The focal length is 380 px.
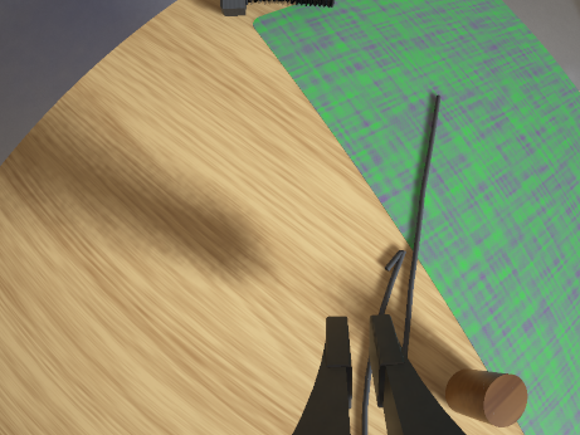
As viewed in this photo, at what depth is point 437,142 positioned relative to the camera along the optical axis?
226mm

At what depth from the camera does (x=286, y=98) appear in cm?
22.7

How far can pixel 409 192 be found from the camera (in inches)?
8.42

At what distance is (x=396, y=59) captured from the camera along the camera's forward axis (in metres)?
0.244

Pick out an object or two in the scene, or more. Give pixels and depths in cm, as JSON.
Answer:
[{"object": "cylinder", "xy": [487, 396], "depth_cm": 14.3}]

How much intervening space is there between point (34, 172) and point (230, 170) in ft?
0.422

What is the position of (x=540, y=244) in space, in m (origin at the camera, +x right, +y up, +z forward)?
(0.162, -0.016, 0.210)

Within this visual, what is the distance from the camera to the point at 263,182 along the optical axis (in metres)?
0.210

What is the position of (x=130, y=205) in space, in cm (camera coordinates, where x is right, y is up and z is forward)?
(-8.9, 0.8, 20.2)

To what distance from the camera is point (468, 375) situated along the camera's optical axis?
0.559 ft

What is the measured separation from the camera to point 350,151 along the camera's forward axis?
21.9cm

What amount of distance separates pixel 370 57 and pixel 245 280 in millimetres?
169

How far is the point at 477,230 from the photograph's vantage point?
8.26 inches

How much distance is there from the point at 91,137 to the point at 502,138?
26.9 centimetres
